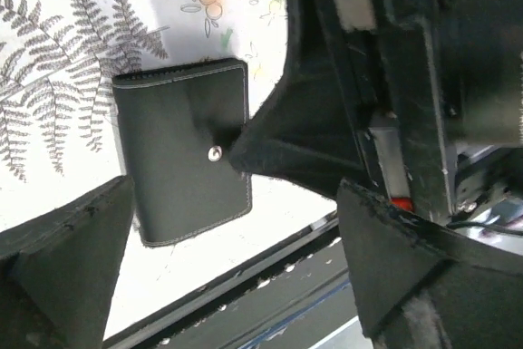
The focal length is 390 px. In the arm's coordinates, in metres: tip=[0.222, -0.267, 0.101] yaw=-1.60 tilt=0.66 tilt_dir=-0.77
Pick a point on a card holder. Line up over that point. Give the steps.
Card holder: at (180, 103)
Spot straight below the gripper: (169, 122)
Offset right in the picture ≈ 0.007 m
Offset up in the picture ≈ 0.010 m
Picture right, in the arm's axes = (cos(yaw), sin(yaw)) = (cos(-1.60), sin(-1.60)) = (-0.029, -1.000)
Picture up, in the arm's axes = (-sin(yaw), cos(yaw)) = (1.000, -0.029)
Move = offset right × picture right + offset up × picture up = 0.007 × (-0.029, -1.000) + 0.010 × (1.000, -0.029) = (0.010, -0.007) m
Goal = tip + move = (0.222, -0.267) + (0.010, -0.007) = (0.232, -0.274) m
Length of the move = √(0.010² + (-0.007)²) = 0.012 m
Lined up to begin with (within 0.02 m)? 0.012 < 0.02, so yes
